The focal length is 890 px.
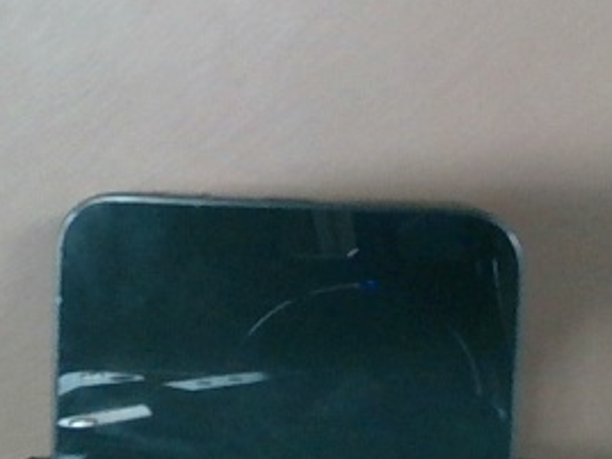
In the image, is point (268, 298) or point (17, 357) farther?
point (17, 357)

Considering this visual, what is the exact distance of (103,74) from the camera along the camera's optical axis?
16.1 centimetres

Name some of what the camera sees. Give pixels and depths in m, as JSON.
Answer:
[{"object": "phone", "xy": [284, 421], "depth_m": 0.144}]

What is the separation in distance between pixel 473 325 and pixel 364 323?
1.7cm

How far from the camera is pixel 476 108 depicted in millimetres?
157

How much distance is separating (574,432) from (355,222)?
0.061 m

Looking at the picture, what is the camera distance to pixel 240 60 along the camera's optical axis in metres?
0.159

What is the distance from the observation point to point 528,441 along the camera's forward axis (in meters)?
0.165

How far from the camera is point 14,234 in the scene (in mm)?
166

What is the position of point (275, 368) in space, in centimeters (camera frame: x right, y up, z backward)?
(-0.5, -2.2, -14.4)

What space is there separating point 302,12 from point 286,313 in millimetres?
54

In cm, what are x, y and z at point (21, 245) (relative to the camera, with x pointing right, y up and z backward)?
(-5.2, -0.3, -16.6)

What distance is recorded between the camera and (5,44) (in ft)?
0.530

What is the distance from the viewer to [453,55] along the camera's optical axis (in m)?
0.156

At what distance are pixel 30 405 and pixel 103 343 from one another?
34 millimetres

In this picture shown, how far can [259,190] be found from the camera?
0.162m
